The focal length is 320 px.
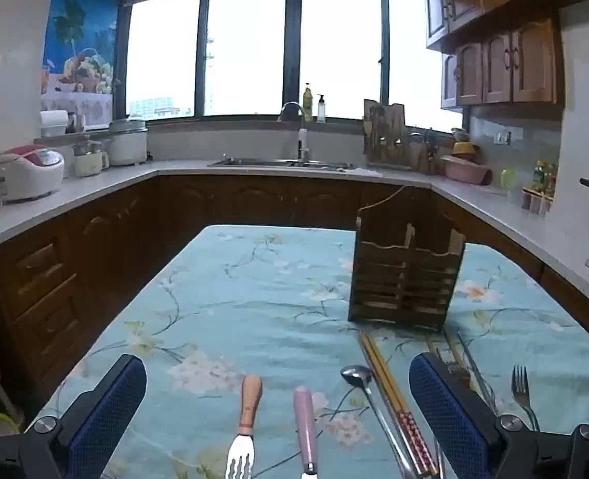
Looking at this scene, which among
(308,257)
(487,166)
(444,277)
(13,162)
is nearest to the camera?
(444,277)

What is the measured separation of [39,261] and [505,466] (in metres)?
1.121

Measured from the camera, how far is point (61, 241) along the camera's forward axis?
35.10 inches

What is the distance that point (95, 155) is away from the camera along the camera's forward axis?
1.449 m

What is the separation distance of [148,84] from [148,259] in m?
1.464

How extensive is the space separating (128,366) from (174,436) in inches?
8.14

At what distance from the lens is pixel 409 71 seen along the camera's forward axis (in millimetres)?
2015

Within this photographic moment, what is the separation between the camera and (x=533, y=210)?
1.116 metres

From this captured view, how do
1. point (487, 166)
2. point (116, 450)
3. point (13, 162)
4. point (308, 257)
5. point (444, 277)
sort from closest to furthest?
point (116, 450), point (444, 277), point (308, 257), point (13, 162), point (487, 166)

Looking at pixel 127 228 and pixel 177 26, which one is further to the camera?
pixel 177 26

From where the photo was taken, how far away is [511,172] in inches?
48.67

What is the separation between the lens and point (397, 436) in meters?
0.249

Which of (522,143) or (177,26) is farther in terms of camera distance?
(177,26)

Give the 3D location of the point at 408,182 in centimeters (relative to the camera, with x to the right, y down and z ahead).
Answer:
(58.2, -29.6, 154.8)

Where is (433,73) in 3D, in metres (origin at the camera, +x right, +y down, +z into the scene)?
(1.041, -1.249, 1.997)

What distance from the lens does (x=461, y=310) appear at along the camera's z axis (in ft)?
1.529

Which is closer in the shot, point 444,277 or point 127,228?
point 444,277

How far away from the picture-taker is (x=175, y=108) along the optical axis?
2.154 metres

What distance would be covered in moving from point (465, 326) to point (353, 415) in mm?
252

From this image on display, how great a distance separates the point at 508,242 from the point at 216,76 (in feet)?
6.946

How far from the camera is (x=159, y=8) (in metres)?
1.877

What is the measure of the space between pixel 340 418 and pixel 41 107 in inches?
79.93

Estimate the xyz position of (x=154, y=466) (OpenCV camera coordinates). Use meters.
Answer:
(-0.116, 0.189, 0.200)
